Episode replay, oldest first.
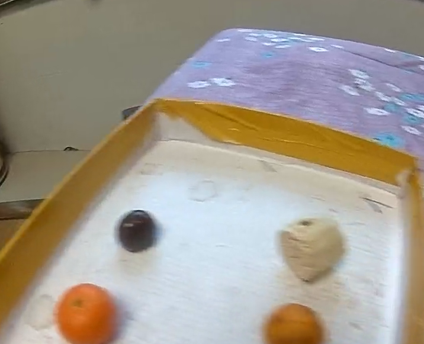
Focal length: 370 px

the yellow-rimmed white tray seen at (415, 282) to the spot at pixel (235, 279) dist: 108 millimetres
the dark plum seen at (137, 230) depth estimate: 223 millimetres
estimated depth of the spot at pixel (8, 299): 182 millimetres
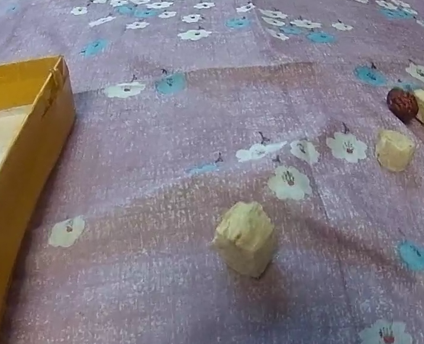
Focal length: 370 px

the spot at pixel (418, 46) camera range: 294 millimetres
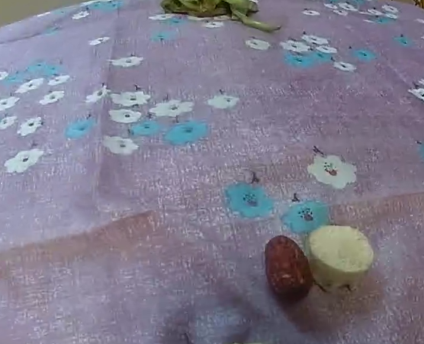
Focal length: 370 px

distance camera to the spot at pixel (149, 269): 143 millimetres
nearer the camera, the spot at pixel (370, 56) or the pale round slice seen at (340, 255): The pale round slice seen at (340, 255)
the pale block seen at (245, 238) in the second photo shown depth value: 129 millimetres
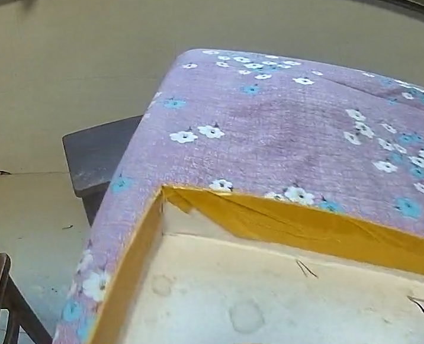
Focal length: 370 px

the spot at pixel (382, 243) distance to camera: 228 millimetres
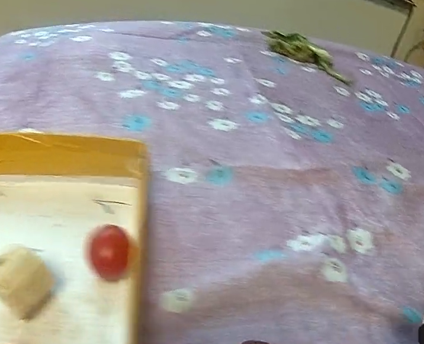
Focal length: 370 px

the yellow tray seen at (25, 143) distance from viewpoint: 242 millimetres
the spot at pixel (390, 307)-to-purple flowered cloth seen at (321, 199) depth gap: 78 millimetres
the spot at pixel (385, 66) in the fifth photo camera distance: 638 millimetres
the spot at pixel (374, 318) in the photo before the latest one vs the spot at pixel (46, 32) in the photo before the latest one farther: The spot at pixel (46, 32) in the photo before the latest one
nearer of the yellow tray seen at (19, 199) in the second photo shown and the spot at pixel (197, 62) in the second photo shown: The yellow tray seen at (19, 199) in the second photo shown
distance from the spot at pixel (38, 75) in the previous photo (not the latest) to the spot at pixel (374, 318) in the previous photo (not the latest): 1378 millimetres
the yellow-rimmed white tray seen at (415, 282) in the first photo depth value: 175 millimetres
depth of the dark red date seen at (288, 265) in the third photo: 127 millimetres
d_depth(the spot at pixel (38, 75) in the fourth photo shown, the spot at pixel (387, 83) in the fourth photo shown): 702 millimetres
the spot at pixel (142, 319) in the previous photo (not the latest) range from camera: 200 millimetres
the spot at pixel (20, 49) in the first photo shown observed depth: 1457 millimetres
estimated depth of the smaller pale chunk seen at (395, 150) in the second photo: 172 millimetres
